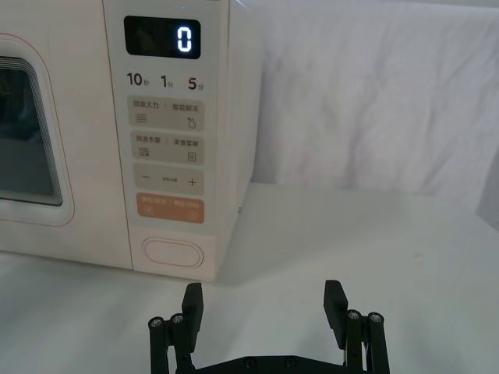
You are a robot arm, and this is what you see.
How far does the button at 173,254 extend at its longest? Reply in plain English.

I'd guess 5.6 cm.

